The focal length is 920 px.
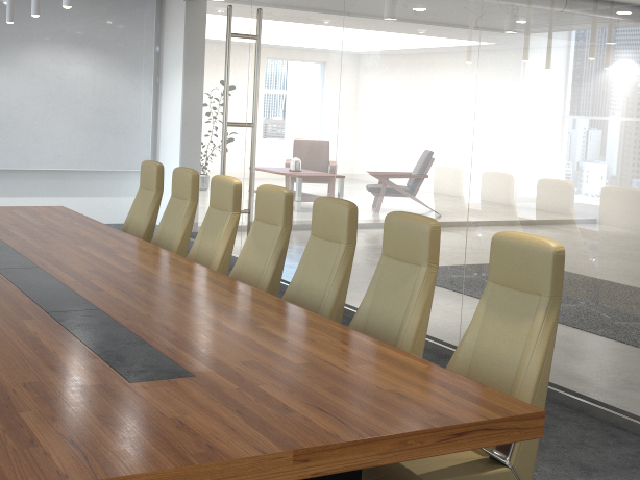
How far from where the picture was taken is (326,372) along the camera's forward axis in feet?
12.2

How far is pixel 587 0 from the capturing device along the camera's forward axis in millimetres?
6178

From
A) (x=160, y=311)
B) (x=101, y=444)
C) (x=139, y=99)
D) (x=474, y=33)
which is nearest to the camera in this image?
(x=101, y=444)

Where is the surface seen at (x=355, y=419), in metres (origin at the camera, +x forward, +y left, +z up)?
(3.18, -0.12, -0.61)

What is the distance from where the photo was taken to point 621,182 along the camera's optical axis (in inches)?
236

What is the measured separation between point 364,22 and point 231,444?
622cm

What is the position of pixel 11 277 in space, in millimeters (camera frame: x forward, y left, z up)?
(5266, 1768, -216)

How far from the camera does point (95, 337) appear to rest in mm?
4044

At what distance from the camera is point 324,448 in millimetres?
2921

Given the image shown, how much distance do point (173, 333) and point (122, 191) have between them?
9.21 m

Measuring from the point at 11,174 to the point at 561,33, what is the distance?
8.27 meters

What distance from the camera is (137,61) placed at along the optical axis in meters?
12.7

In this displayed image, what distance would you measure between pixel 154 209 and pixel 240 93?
292cm

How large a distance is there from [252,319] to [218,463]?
6.10ft

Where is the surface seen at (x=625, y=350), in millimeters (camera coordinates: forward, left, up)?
(6016, -1951, -702)

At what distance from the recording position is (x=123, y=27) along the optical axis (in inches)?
493

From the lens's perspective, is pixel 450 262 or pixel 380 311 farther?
pixel 450 262

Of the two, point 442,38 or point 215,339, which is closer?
point 215,339

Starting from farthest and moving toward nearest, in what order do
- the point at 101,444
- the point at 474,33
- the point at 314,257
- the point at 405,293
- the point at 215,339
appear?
the point at 474,33, the point at 314,257, the point at 405,293, the point at 215,339, the point at 101,444

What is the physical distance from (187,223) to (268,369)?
4.00 metres

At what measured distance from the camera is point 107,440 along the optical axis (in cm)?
284

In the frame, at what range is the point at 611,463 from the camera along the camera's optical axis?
5435mm

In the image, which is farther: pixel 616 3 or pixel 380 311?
pixel 616 3
